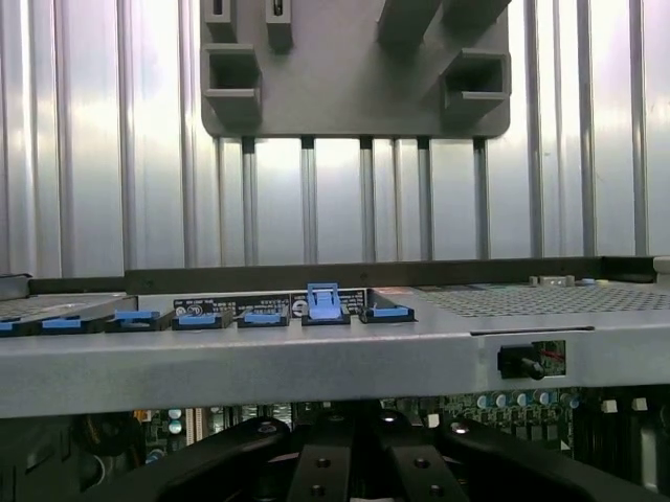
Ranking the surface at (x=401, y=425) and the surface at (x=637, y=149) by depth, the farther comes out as the surface at (x=637, y=149).
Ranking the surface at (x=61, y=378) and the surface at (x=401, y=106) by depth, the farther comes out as the surface at (x=401, y=106).
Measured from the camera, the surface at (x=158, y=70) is 269 mm away.
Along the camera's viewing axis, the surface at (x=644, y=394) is 259 mm out.
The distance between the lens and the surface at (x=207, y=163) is 273 mm.
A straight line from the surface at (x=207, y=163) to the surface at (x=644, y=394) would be 319 mm long.
